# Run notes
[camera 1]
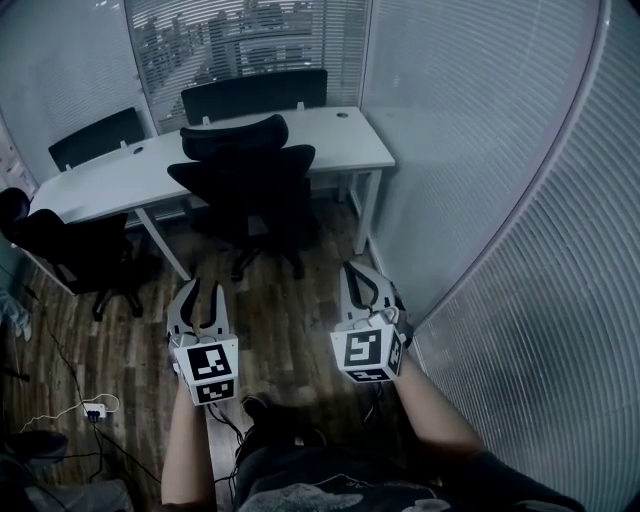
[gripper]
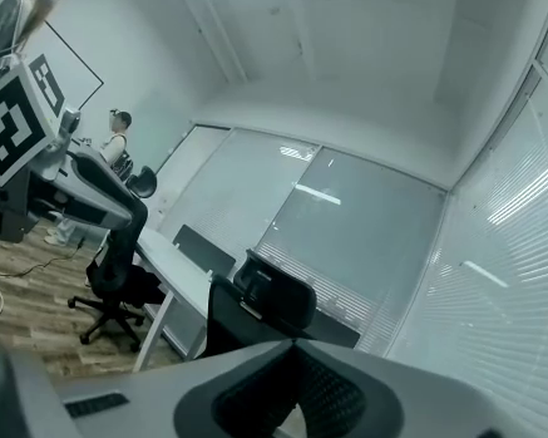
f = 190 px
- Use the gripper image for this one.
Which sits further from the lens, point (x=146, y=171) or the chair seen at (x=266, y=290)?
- Out of the chair seen at (x=266, y=290) and point (x=146, y=171), the one further from the camera is point (x=146, y=171).
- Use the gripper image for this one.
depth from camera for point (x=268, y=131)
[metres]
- Point (x=268, y=131) sits 2.23 m from the camera.
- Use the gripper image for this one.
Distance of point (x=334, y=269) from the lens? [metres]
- Point (x=334, y=269) is at a depth of 1.30 m.
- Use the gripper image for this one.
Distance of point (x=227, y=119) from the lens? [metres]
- From the lens, point (x=227, y=119) is about 2.67 m away.
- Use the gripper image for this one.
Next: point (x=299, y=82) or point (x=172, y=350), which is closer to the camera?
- In the depth comparison of point (x=299, y=82) and point (x=172, y=350), the closer one is point (x=172, y=350).
